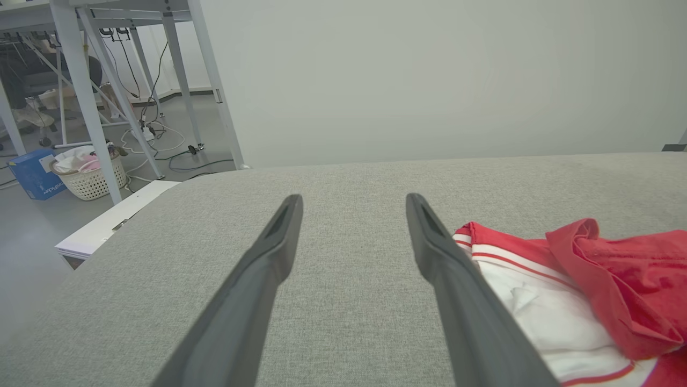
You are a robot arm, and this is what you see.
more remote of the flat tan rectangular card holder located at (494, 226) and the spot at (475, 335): No flat tan rectangular card holder in this image.
laundry basket pixel: (88, 175)
garment position in the image: (591, 291)
